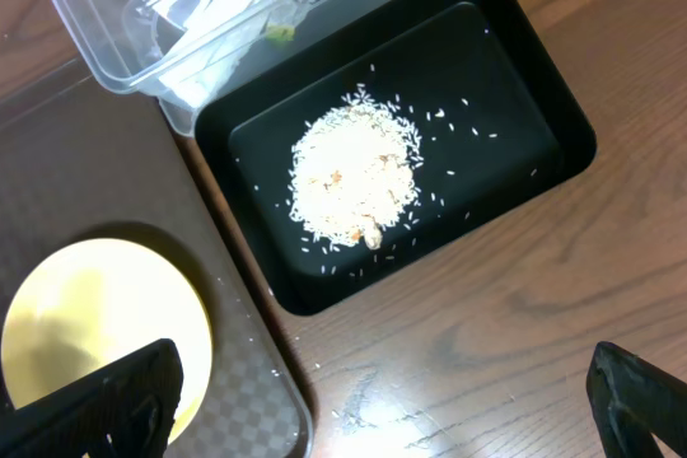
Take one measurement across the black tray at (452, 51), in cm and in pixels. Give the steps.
True size ≈ 27.7 cm
Edges: (238, 219), (546, 54)
Apparent size = √((546 - 238)² + (219 - 54)²) = 349 px
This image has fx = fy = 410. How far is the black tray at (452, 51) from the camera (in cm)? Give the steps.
Depth = focal length × true size / apparent size = 410 × 27.7 / 349 = 32.5 cm
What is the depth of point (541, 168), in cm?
34.2
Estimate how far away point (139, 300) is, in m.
0.36
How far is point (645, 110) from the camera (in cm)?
33.9
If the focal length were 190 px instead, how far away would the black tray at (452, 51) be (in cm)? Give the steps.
Depth = focal length × true size / apparent size = 190 × 27.7 / 349 = 15.1 cm
